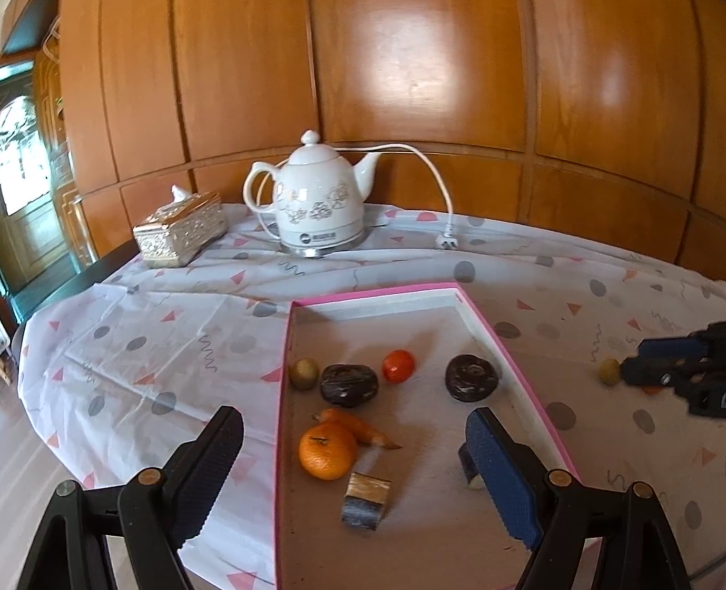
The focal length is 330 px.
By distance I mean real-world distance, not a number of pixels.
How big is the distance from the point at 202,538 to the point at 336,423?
135 millimetres

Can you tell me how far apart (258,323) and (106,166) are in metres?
0.972

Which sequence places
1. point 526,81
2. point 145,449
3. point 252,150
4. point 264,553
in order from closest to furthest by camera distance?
1. point 264,553
2. point 145,449
3. point 526,81
4. point 252,150

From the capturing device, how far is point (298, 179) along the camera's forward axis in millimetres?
464

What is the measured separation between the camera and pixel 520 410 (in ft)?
0.736

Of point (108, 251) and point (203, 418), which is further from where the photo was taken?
point (108, 251)

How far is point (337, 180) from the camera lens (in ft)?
1.547

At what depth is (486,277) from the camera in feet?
1.361

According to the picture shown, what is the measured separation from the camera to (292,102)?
21.68 inches

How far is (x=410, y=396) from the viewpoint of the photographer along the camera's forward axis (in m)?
0.257

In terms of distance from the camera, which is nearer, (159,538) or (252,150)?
(159,538)

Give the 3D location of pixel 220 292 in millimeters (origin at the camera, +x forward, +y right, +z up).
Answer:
(435, -204, 6)

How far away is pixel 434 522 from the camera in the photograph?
163mm

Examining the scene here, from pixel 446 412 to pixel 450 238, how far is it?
0.306m

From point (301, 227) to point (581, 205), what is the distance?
49.9 cm

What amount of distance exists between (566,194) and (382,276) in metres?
0.385

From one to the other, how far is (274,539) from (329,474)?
0.187 feet

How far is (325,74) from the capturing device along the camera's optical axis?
50.4 cm

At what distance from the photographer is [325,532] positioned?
6.34 inches

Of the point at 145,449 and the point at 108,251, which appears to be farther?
the point at 108,251

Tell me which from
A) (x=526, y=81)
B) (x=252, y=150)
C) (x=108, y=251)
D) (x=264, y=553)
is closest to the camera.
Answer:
(x=264, y=553)

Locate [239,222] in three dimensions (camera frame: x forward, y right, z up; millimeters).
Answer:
(676, -274, 167)

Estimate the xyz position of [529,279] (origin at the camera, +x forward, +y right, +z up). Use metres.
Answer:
(0.412, 0.233, 0.025)
